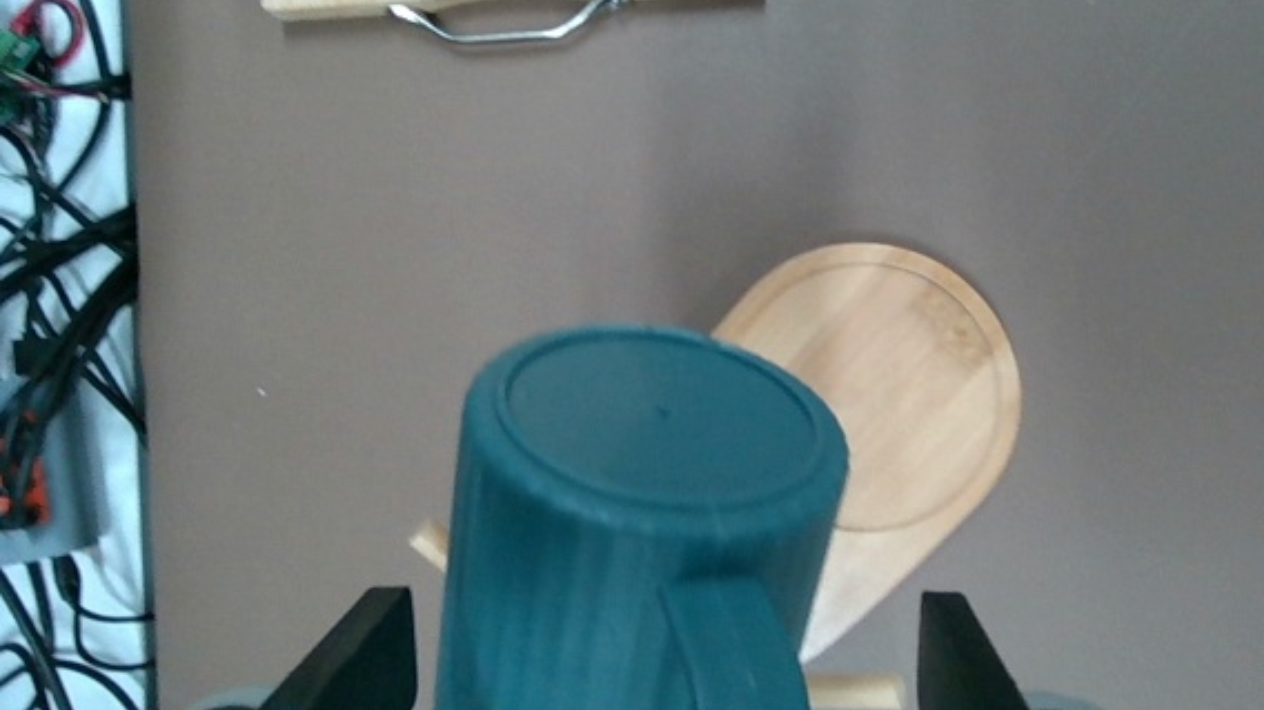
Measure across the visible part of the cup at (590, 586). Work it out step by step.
True size ≈ 6.9 cm
Edges: (448, 572), (808, 609)
Apparent size = sqrt((808 - 448)^2 + (609 - 572)^2) = 362 px
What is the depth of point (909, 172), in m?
0.39
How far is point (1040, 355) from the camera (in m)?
0.38
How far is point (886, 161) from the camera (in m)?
0.39
